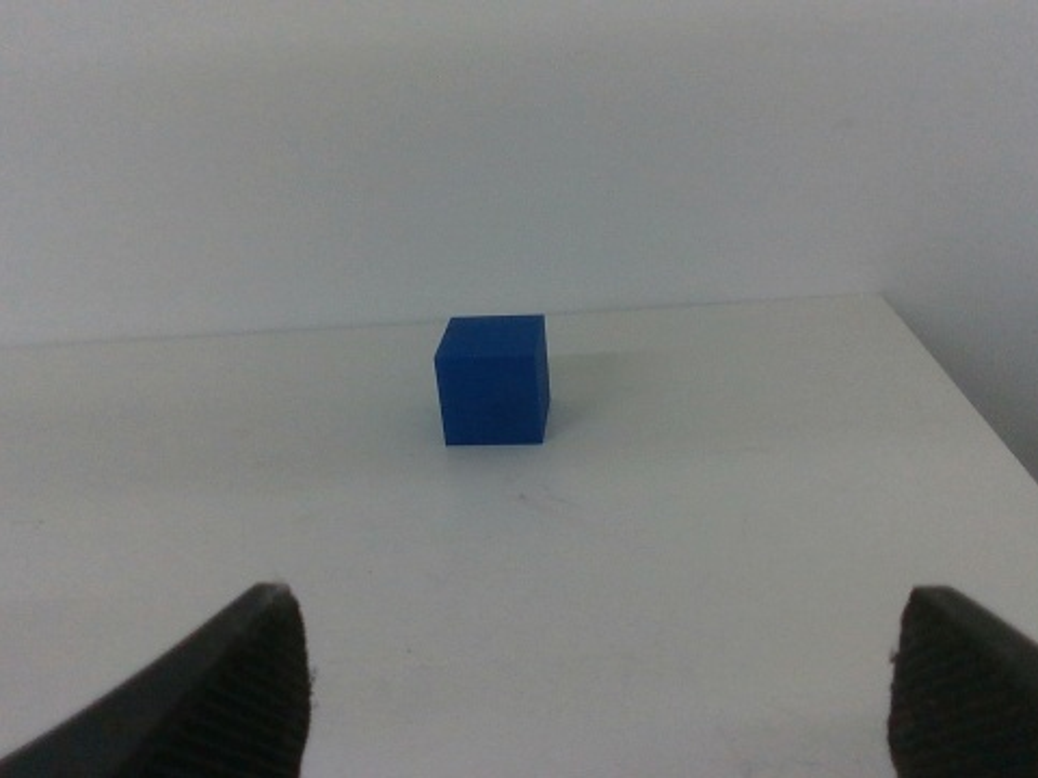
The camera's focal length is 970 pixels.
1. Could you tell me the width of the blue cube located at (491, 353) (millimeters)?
54
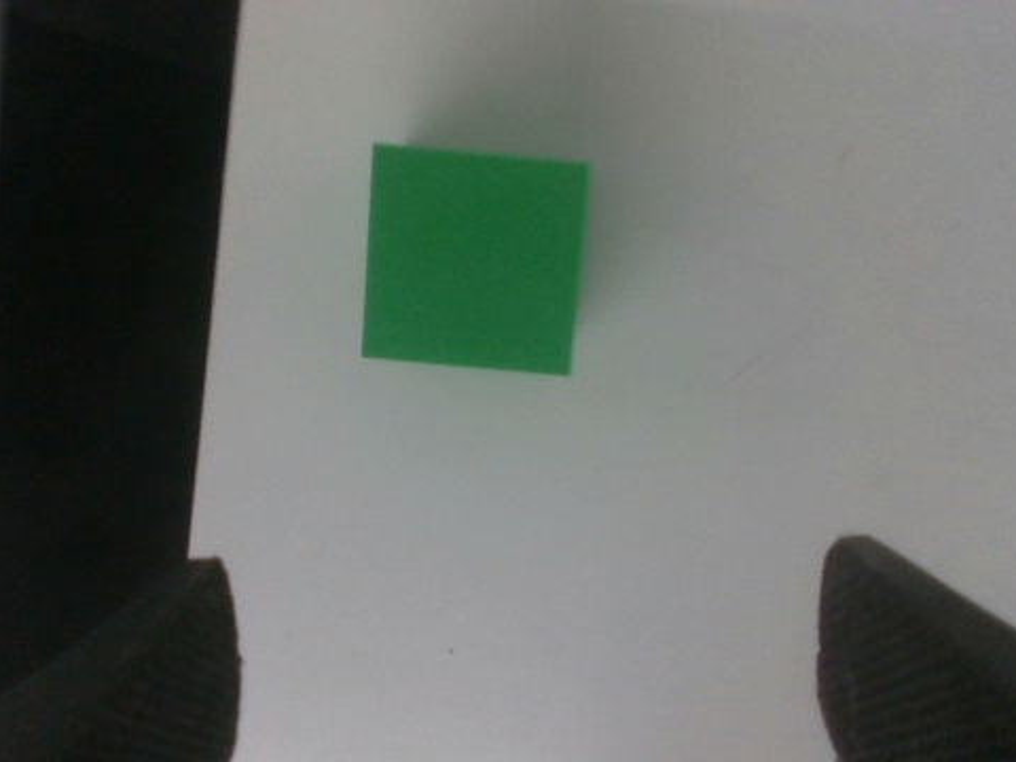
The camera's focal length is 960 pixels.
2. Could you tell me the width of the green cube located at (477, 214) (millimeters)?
45
